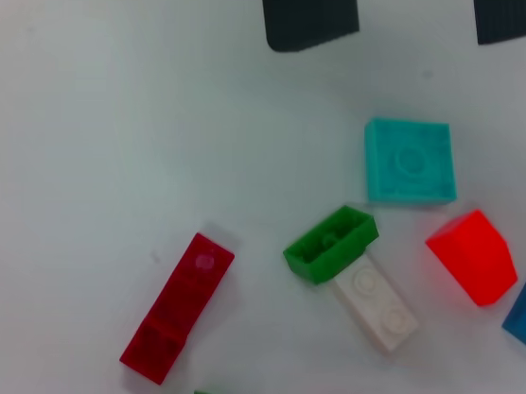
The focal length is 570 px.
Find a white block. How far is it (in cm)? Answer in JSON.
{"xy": [376, 303], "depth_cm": 20.4}
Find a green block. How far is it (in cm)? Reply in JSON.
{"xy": [331, 243], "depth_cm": 20.7}
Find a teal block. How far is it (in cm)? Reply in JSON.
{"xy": [407, 161], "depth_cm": 22.2}
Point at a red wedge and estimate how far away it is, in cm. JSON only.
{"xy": [473, 255], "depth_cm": 21.1}
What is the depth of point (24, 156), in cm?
20.7
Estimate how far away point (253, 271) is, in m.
0.209
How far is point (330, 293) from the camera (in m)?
0.212
